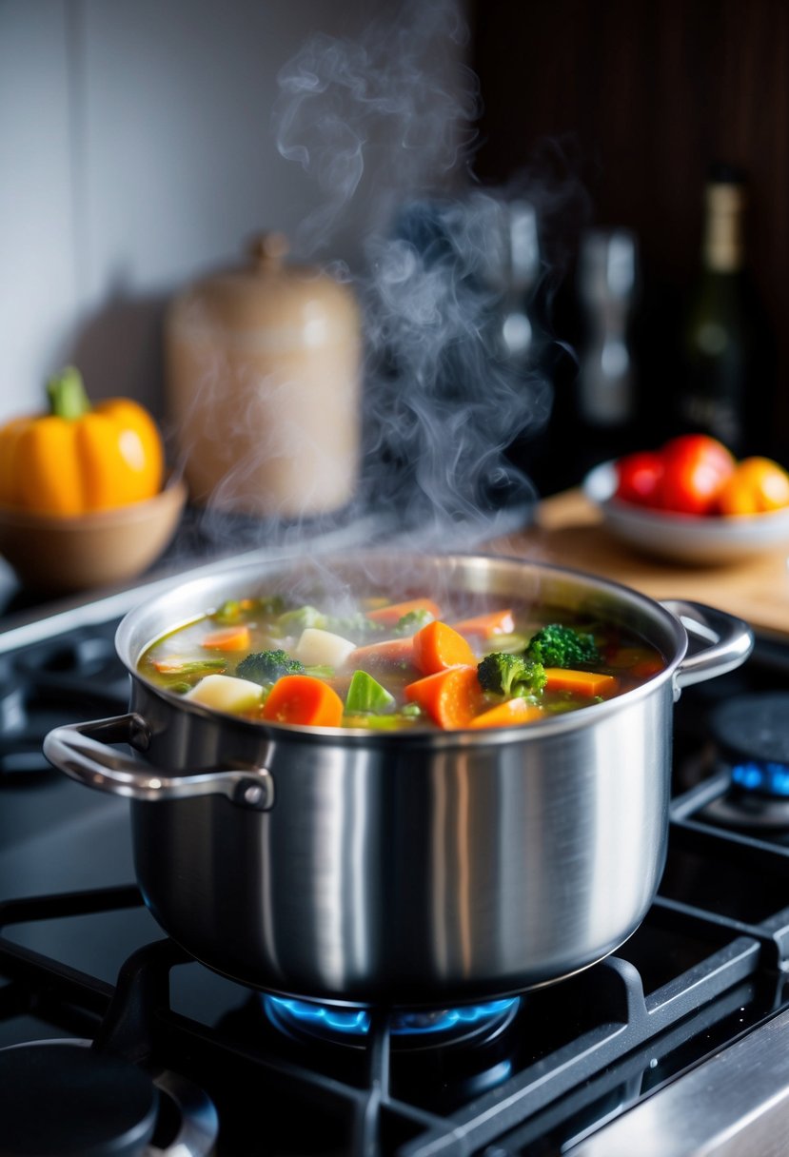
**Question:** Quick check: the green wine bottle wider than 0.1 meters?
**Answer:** no

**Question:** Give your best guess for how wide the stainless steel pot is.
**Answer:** 0.23 meters

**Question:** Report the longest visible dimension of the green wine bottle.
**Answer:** 0.25 meters

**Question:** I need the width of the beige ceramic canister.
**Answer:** 0.16 meters

